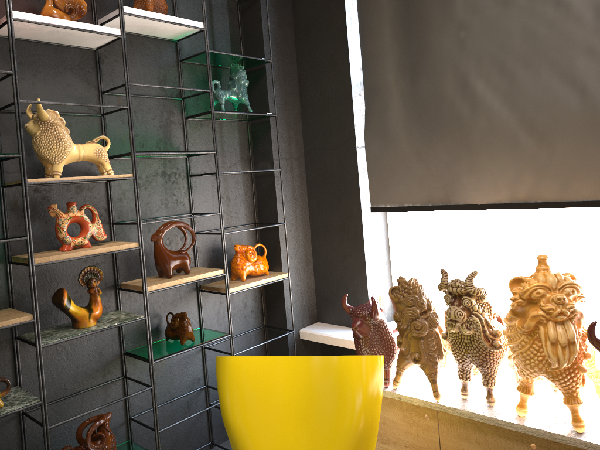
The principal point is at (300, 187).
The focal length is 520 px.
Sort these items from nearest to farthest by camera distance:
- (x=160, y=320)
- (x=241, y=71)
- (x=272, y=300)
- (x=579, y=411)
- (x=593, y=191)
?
(x=579, y=411) < (x=593, y=191) < (x=160, y=320) < (x=241, y=71) < (x=272, y=300)

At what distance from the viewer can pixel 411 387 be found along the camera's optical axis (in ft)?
7.88

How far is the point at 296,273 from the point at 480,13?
1.88 meters

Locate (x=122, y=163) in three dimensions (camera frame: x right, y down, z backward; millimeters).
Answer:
(-933, -127, -2720)

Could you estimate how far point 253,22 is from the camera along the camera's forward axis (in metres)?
3.33

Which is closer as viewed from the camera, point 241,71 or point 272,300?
point 241,71

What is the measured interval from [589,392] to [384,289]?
134cm

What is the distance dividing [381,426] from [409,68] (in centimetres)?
188

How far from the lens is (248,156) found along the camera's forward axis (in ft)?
11.1

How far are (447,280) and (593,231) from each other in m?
1.00

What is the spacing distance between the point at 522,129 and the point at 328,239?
4.61 feet

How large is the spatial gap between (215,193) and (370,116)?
1046 millimetres

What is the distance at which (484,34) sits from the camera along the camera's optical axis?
8.60 feet

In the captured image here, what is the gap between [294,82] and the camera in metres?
3.47

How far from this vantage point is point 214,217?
10.3 ft

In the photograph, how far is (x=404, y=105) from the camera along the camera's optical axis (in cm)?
298

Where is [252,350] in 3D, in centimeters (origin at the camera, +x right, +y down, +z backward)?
(-31, 104, -332)

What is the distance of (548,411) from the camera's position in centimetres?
207

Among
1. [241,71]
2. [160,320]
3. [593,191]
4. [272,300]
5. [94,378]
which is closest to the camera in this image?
[593,191]

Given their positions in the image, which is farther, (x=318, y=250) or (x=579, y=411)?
(x=318, y=250)

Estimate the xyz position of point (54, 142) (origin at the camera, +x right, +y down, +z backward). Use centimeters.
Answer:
(-107, -20, -225)

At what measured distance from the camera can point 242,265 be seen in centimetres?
304

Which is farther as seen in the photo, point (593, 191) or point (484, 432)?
point (593, 191)
